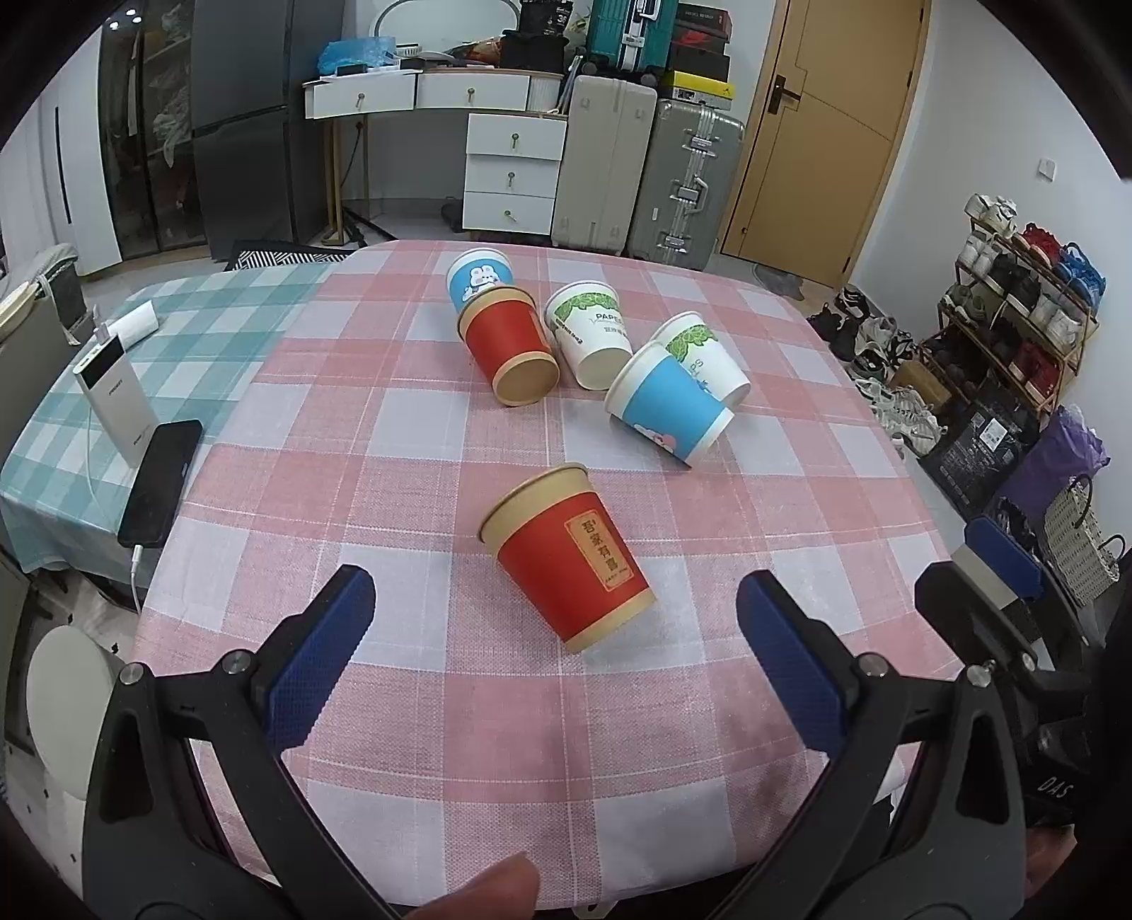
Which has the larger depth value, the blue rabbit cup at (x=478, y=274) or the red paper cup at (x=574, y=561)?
The blue rabbit cup.
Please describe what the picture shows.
The picture shows a gripper above a table with a checked cloth on which several paper cups are lying, in a room with suitcases, a desk and a shoe rack in the background.
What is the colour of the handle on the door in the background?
Black
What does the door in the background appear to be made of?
The door appears to be made of wood.
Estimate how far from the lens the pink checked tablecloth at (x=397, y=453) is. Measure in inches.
12.1 inches.
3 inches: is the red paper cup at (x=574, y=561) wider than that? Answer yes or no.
No.
